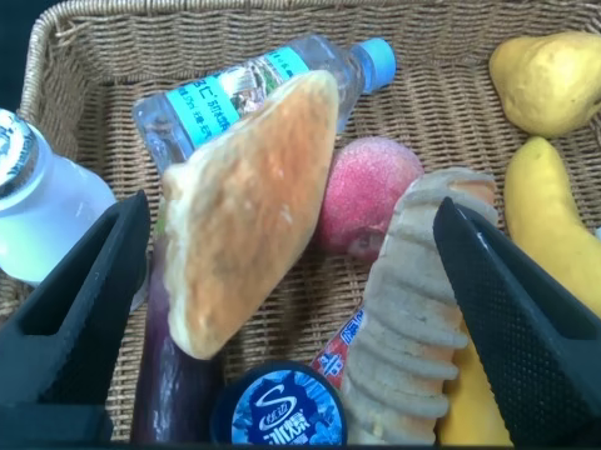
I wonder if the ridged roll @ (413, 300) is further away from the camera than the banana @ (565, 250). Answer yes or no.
No
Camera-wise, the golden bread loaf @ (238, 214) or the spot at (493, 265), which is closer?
The spot at (493, 265)
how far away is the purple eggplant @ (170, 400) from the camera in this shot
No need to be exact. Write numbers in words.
One hundred eighty-three millimetres
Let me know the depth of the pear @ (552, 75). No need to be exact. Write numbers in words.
Two hundred seventy-six millimetres
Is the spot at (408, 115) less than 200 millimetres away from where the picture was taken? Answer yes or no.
No
